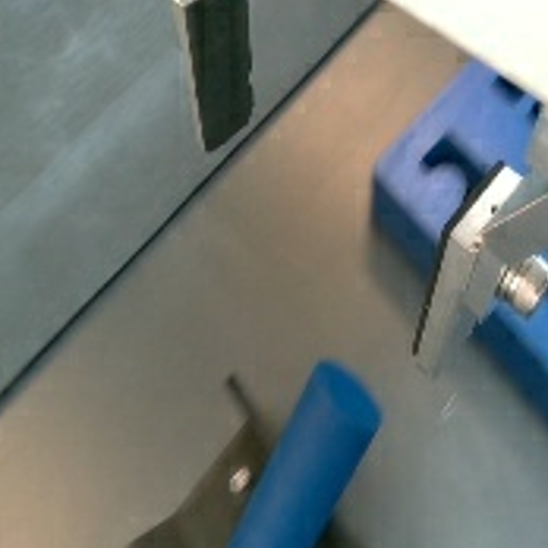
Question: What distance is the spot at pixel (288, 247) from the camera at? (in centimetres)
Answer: The spot at pixel (288, 247) sits about 41 centimetres away.

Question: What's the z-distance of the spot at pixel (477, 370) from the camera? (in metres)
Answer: 0.35 metres.

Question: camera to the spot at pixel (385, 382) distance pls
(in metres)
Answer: The spot at pixel (385, 382) sits about 0.36 metres away.

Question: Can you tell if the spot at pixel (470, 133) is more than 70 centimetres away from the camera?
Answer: Nope.

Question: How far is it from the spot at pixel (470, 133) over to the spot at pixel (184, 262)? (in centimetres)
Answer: I'd say 24 centimetres.

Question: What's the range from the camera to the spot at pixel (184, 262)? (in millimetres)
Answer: It's roughly 421 millimetres from the lens.

